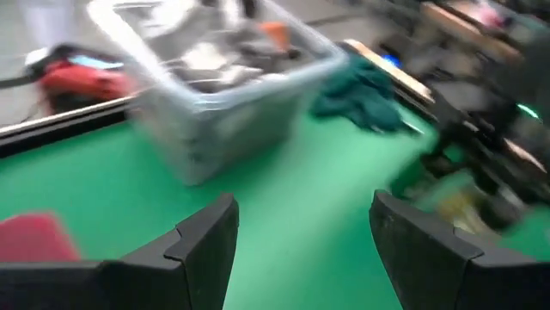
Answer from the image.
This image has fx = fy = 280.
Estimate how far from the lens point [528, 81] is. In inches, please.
9.4 inches, roughly.
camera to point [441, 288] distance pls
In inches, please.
That's 2.6 inches.
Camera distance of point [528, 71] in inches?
It's about 9.4 inches away.
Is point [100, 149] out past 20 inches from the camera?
No.
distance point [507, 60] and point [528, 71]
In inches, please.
About 0.8 inches apart.
